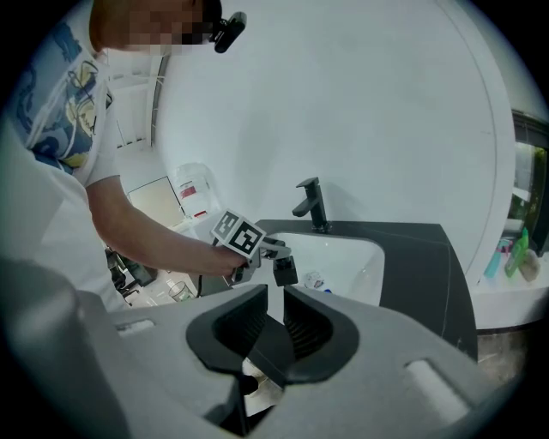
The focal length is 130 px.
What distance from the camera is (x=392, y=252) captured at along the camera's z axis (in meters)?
0.24

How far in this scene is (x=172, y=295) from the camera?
104.7 centimetres

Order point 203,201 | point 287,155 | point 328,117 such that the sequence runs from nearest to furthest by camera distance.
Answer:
point 328,117
point 287,155
point 203,201

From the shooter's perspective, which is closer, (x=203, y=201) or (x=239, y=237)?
(x=239, y=237)

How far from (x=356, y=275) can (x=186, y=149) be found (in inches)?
64.35

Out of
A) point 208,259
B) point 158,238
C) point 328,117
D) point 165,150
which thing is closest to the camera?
point 158,238

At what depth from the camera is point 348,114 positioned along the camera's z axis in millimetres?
284

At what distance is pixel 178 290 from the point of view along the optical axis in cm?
114.0

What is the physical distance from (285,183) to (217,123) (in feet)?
1.91

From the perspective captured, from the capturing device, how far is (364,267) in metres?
0.33

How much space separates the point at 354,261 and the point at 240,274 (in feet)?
1.08

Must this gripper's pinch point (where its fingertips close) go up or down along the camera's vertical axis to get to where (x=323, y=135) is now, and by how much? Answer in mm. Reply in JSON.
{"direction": "up", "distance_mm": 327}

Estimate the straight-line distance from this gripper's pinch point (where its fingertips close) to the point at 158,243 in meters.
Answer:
0.22

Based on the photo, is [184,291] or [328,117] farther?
[184,291]

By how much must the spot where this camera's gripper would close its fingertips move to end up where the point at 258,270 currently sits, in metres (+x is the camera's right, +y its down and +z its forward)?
(-0.056, 0.138, 0.361)

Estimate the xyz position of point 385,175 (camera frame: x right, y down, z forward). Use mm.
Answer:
(320, -130, 299)

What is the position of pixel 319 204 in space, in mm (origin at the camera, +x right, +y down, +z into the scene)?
(148, -52, 420)

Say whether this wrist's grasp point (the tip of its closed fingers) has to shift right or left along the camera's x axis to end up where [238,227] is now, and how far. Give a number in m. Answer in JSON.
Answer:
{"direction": "left", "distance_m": 0.063}

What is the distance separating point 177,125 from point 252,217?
135.2cm

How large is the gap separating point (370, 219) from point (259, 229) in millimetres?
374

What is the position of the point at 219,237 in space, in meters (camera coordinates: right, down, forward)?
(-0.112, 0.036, 0.245)

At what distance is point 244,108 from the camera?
0.48m

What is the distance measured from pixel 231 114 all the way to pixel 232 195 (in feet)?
1.60

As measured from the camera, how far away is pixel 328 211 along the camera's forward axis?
477 millimetres

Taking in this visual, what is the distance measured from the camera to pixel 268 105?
41.3cm

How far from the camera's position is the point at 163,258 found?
7.44 inches

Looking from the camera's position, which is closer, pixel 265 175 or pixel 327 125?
pixel 327 125
